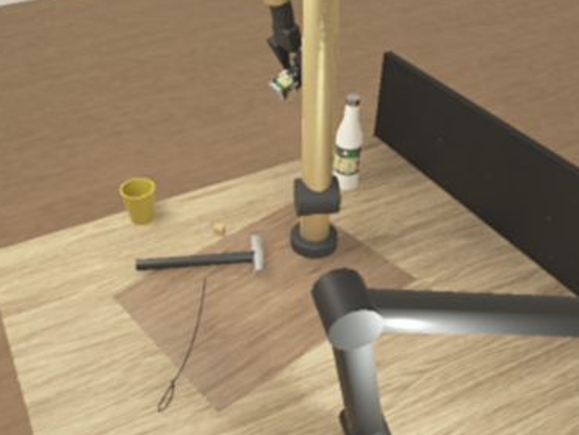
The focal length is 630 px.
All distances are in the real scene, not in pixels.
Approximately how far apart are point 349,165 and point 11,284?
812 mm

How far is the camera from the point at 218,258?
1.332m

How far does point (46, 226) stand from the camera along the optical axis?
278.3 centimetres

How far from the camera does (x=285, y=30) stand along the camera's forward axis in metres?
1.359

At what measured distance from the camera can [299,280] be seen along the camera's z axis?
4.315ft

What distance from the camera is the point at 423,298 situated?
0.678 meters

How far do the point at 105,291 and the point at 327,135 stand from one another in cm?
55.0

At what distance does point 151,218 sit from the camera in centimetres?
145.4

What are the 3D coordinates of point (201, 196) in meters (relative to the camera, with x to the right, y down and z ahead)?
(-0.218, -0.051, 1.546)

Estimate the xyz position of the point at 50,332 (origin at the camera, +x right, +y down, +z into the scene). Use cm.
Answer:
(-46.4, 22.3, 118.7)

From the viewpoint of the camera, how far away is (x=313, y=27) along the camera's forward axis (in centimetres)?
113.4

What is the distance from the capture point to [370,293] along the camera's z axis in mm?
671

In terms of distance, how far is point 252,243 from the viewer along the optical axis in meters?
1.371

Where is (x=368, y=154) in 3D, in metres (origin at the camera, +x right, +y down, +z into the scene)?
(0.206, -0.165, 1.704)
